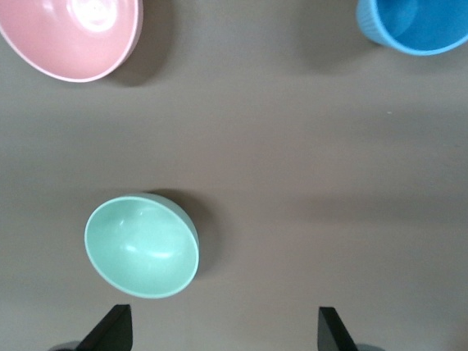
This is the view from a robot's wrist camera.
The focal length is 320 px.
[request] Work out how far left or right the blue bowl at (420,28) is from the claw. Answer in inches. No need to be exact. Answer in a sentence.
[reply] For the fingers to line up with the blue bowl at (420,28), the hand should shift 7 inches to the right.
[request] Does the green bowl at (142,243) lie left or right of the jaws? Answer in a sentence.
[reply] Relative to the end effector, the green bowl at (142,243) falls on the left.
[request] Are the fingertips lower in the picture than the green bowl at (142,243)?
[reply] Yes.
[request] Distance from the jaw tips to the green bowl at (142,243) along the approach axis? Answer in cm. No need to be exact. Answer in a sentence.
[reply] The along-axis distance from the fingertips to the green bowl at (142,243) works out to 25 centimeters.
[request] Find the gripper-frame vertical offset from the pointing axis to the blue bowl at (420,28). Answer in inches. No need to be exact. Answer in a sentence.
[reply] The TCP, moving up or down in the gripper frame to center on the blue bowl at (420,28), needs to go 8 inches up.
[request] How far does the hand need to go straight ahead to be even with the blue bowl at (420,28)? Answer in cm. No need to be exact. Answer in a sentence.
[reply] The approach depth from the fingertips to the blue bowl at (420,28) is about 14 centimeters.
